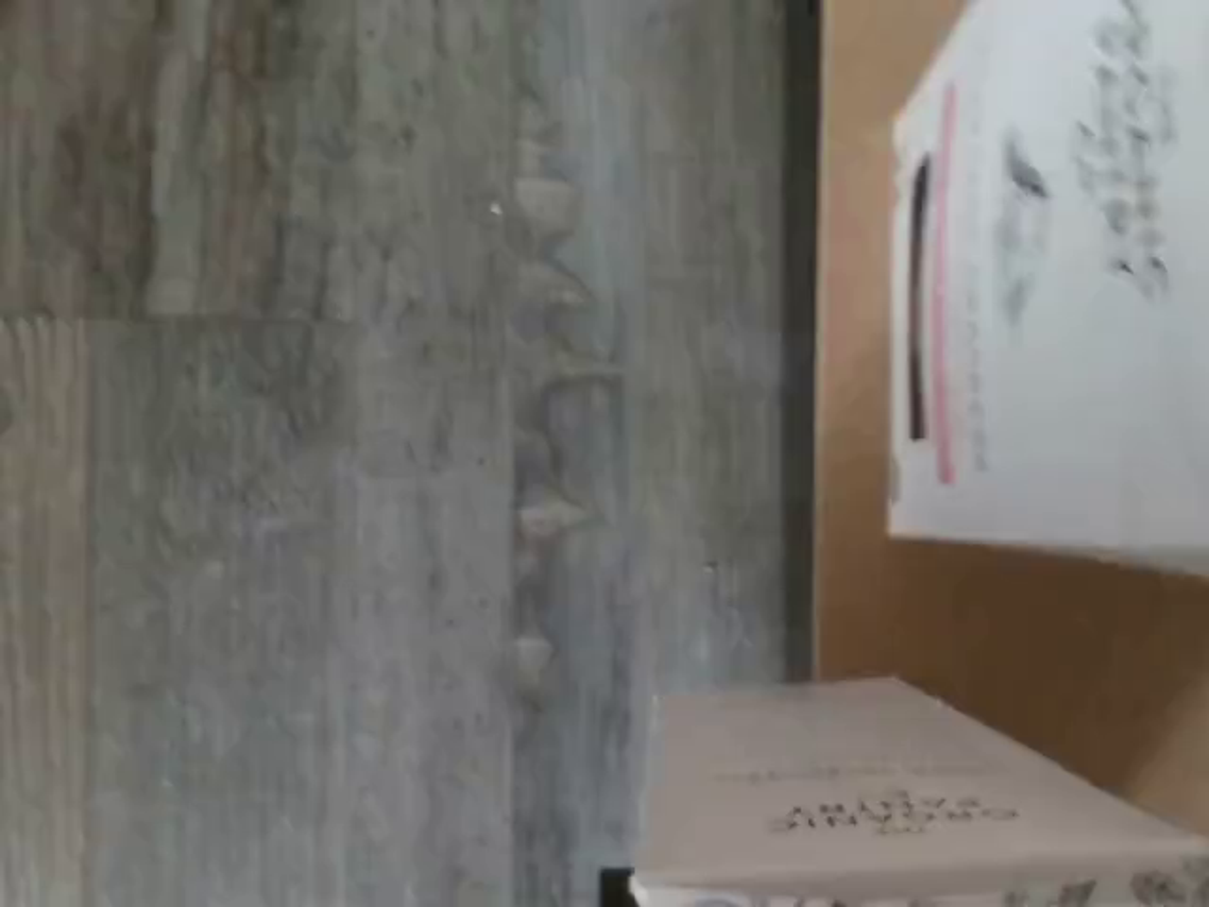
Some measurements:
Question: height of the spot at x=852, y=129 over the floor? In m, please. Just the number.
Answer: 0.069

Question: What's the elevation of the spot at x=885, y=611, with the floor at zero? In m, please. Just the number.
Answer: 0.071

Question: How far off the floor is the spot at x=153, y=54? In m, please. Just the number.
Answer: 0.000

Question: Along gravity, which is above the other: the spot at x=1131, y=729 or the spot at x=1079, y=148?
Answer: spot at x=1079, y=148

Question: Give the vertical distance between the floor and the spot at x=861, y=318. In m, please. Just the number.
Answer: 0.071

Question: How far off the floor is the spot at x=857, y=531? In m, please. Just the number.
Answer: 0.070

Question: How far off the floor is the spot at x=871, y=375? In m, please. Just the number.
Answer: 0.072

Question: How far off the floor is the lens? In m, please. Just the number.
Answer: 0.394

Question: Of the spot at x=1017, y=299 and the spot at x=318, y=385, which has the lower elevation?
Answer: spot at x=318, y=385

